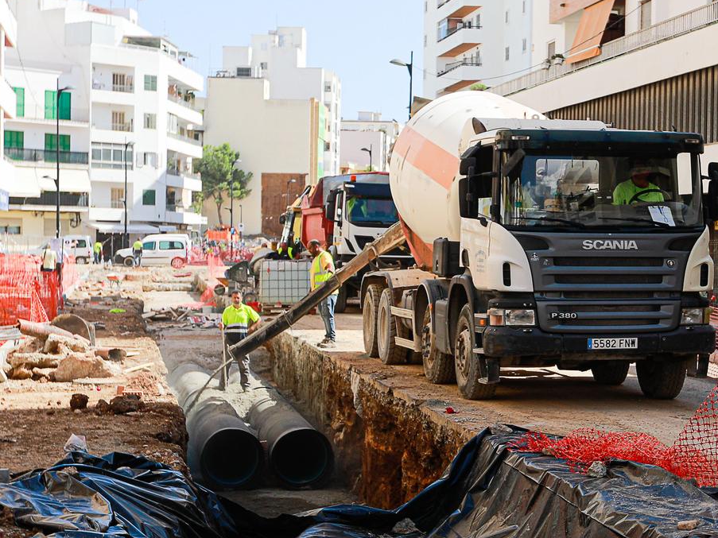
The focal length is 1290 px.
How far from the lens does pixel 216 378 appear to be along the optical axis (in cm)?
1991

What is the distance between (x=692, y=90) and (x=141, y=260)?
4906 cm

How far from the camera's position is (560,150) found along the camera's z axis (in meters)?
13.3

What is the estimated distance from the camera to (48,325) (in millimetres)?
24563

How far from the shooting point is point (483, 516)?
1015 centimetres

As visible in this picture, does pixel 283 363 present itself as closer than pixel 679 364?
No

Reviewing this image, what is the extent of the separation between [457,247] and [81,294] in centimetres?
3014

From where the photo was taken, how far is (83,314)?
1303 inches

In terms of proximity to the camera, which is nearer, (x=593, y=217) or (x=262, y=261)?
(x=593, y=217)

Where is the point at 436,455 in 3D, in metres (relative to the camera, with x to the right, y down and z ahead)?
(0.76, 1.83, 12.71)

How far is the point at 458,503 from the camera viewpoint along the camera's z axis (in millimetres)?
10748

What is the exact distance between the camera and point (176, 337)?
1307 inches

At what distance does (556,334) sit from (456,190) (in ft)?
8.09

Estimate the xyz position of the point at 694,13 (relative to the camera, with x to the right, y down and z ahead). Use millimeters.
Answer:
(8689, -6635, 32619)

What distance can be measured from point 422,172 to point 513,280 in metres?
4.03

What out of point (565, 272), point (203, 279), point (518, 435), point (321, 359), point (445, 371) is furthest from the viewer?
point (203, 279)

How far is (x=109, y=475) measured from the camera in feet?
32.8

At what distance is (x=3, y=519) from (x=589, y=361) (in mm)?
7404

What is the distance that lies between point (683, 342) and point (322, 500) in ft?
17.2

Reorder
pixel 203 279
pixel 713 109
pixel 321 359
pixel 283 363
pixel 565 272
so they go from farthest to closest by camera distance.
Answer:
pixel 203 279 > pixel 713 109 > pixel 283 363 > pixel 321 359 > pixel 565 272

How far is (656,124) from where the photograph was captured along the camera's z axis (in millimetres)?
35059

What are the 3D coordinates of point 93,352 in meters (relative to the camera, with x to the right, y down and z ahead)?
(-4.26, 1.35, 21.63)

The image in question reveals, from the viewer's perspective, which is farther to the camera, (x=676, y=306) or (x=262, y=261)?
(x=262, y=261)
